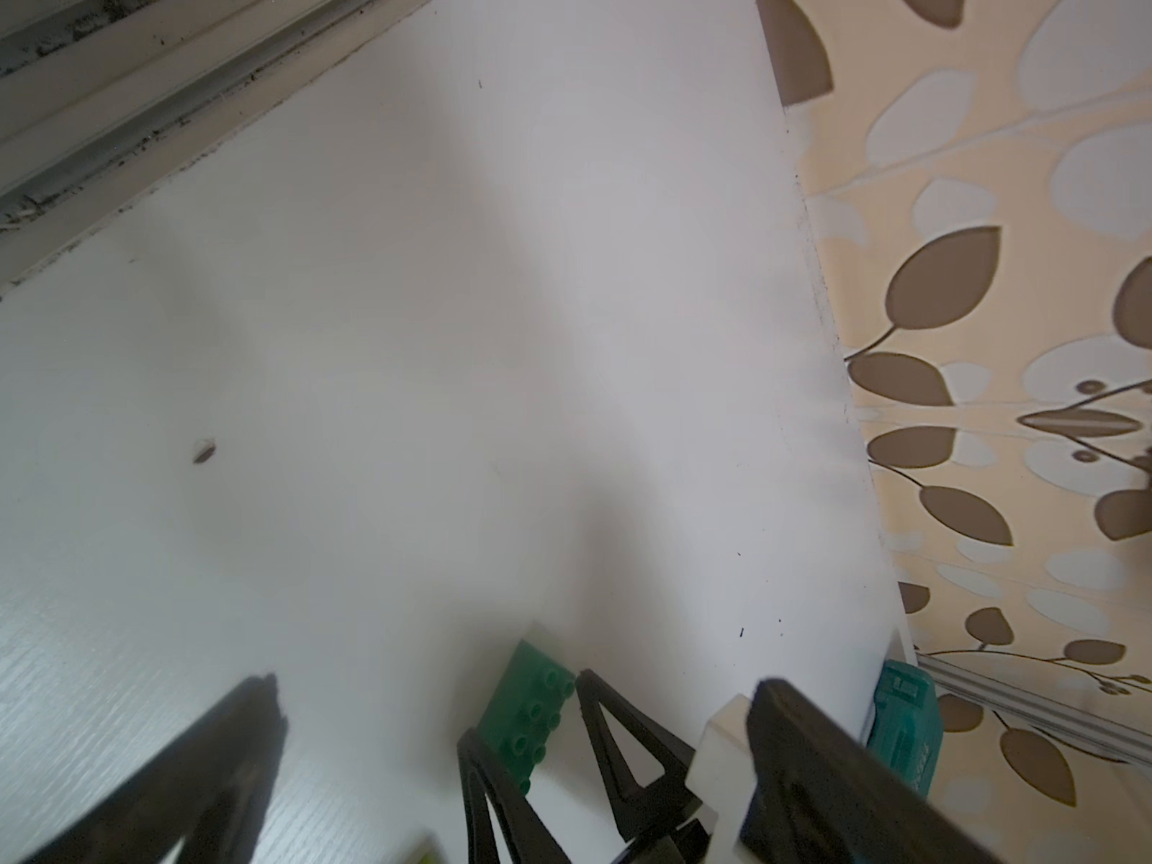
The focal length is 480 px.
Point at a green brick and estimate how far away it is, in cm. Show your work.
Location: (520, 718)
Edges: (490, 700), (552, 730)
Size in pixels = sqrt((552 - 490)^2 + (730 - 700)^2) = 69 px
Physical size: about 3.6 cm
Depth = focal length * physical size / size in pixels = 480 * 3.6 / 69 = 25.0 cm
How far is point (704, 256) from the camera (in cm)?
34.5
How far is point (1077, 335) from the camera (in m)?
0.415
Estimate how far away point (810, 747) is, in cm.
7.6
